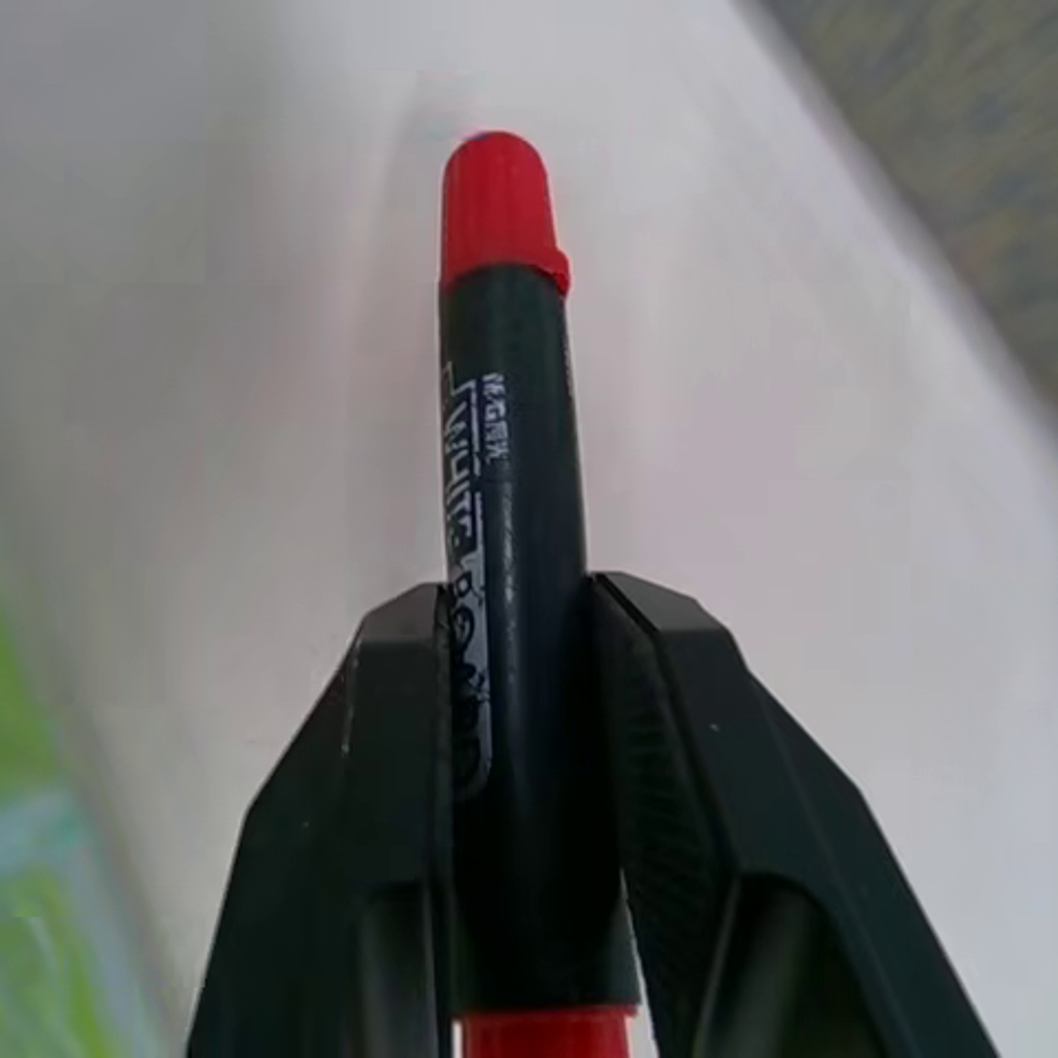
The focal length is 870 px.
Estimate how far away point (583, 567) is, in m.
0.096
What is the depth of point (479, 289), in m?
0.107
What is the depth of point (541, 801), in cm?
8.2
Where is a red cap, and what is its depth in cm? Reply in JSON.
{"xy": [499, 221], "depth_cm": 11.1}
